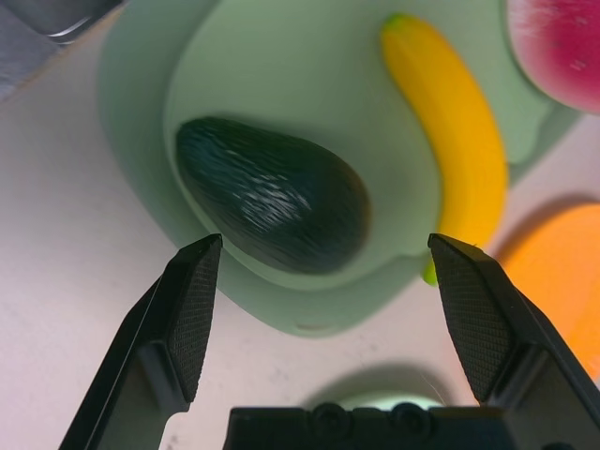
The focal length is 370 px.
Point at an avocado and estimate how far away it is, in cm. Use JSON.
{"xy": [271, 195], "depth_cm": 16.7}
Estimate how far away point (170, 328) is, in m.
0.08
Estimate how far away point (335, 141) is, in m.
0.19
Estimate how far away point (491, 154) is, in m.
0.21
